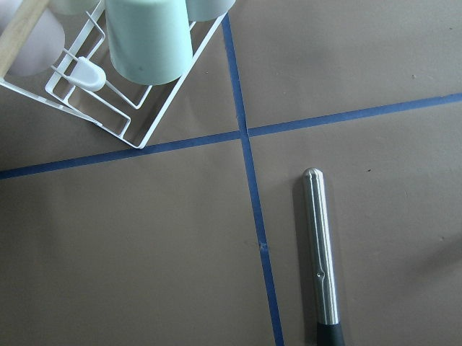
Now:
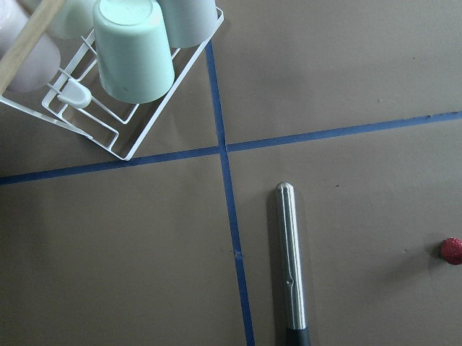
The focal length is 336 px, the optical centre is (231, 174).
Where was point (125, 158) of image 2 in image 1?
[138, 146]
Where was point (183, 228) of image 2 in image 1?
[204, 220]
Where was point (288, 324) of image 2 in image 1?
[319, 319]
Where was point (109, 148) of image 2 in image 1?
[121, 136]
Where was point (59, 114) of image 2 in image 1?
[65, 100]
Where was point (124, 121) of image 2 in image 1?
[136, 105]
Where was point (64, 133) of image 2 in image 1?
[71, 120]
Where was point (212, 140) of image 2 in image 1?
[232, 124]
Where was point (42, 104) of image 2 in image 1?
[46, 89]
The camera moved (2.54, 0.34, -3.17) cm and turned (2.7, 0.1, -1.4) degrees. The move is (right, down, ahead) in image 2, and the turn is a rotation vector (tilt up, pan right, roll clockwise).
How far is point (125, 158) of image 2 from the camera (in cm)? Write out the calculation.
In image 1: (138, 146)
Lens distortion: small
Without the rotation = (138, 146) rotated by (-2.7, -0.1, 1.4) degrees = (138, 160)
Shift in x = 138 - 125 = 13 px
Pixels from centre = 138 - 231 = -93 px
Depth = (focal length × move right - pixels from centre × move ahead) / shift = (336 × 2.54 - (-93) × (-3.17)) / 13 = (853.44 - 294.81) / 13 = 558.63 / 13 = 43.0 cm
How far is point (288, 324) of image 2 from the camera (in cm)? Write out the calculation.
In image 1: (319, 319)
Lens distortion: small
Without the rotation = (319, 319) rotated by (-2.7, -0.1, 1.4) degrees = (316, 340)
Shift in x = 316 - 288 = 28 px
Pixels from centre = 316 - 231 = 85 px
Depth = (focal length × move right - pixels from centre × move ahead) / shift = (336 × 2.54 - 85 × (-3.17)) / 28 = (853.44 - (-269.45)) / 28 = 1122.89 / 28 = 40.1 cm
